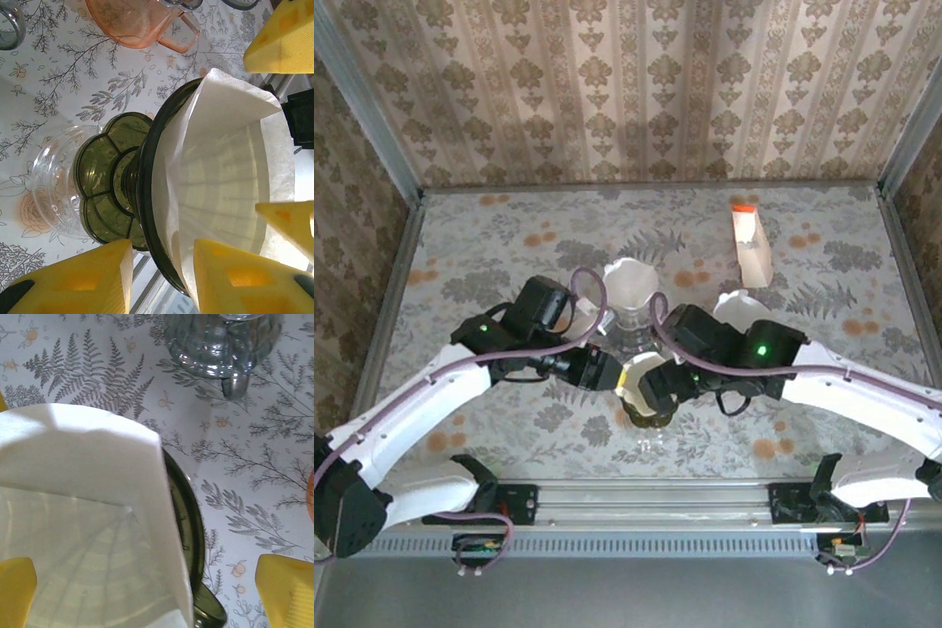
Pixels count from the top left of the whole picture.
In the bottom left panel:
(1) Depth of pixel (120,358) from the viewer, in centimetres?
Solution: The camera is 27.9 cm from pixel (120,358).
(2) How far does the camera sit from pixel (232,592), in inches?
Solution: Estimated at 10.1 in.
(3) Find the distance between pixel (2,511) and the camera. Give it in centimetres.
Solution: About 10.8 cm from the camera.
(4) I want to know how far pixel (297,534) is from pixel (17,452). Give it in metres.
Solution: approx 0.252 m
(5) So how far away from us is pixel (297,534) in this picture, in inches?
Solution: Roughly 9.9 in.
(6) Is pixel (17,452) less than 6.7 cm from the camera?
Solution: No
